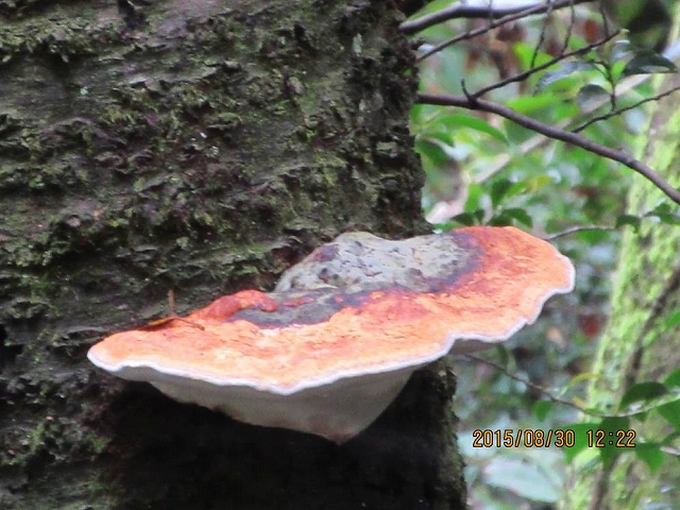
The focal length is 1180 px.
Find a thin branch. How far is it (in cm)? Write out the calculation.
Pixel: (543, 66)
Edges: (473, 96), (617, 34)
Apparent span = √((617 − 473)² + (96 − 34)²) = 157 px
Actual span ≈ 8.0 cm
Depth = focal length × actual span / apparent span = 1180 × 8.0 / 157 = 60.1 cm
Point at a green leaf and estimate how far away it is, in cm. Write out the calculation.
Pixel: (470, 123)
Edges: (435, 117), (507, 138)
Apparent span = √((507 − 435)² + (138 − 117)²) = 75 px
Actual span ≈ 4.5 cm
Depth = focal length × actual span / apparent span = 1180 × 4.5 / 75 = 70.8 cm
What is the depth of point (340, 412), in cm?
46.8
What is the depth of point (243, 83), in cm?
51.4
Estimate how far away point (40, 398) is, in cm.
48.1
